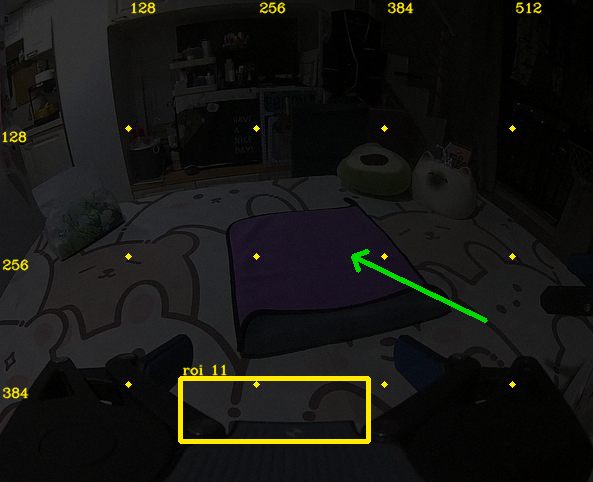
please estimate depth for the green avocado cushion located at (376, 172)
0.66 m
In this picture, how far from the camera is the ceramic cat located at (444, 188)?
0.62 m
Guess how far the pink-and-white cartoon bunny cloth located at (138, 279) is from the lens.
0.46 m
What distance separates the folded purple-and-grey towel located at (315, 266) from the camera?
0.48 m
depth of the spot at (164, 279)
0.46 m
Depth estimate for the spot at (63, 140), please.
1.70 m
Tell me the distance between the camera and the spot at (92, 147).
1.80 m
